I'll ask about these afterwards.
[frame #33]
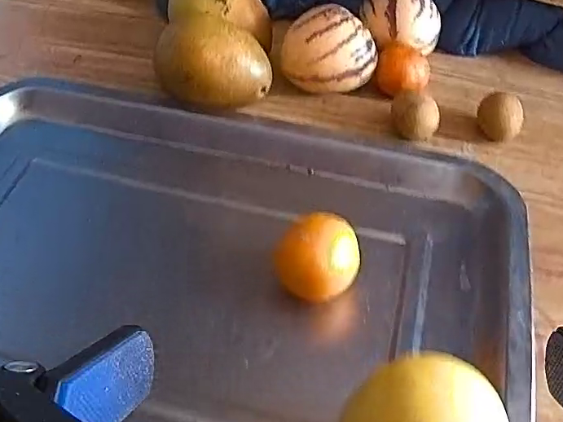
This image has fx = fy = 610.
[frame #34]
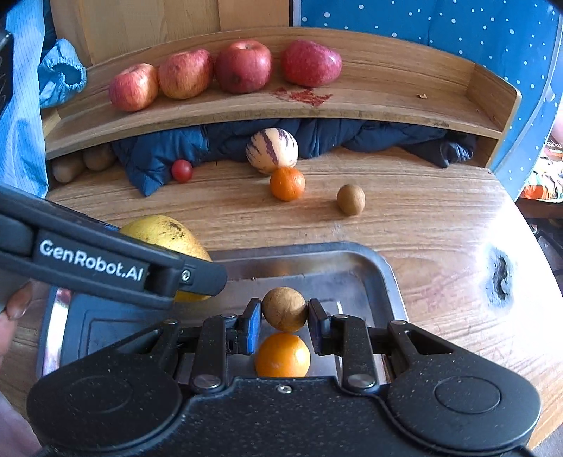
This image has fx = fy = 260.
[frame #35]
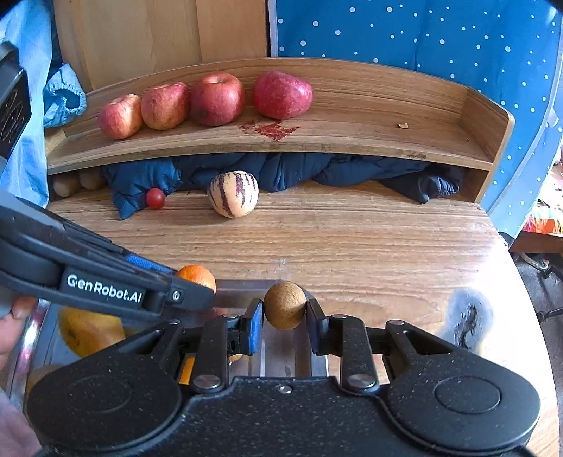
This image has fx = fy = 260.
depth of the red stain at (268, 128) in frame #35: 27 cm
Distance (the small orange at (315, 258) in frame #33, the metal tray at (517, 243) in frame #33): 9 cm
